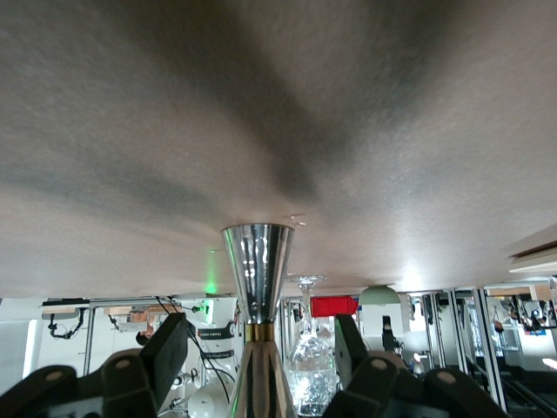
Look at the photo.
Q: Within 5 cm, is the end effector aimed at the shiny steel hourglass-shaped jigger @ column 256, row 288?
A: yes
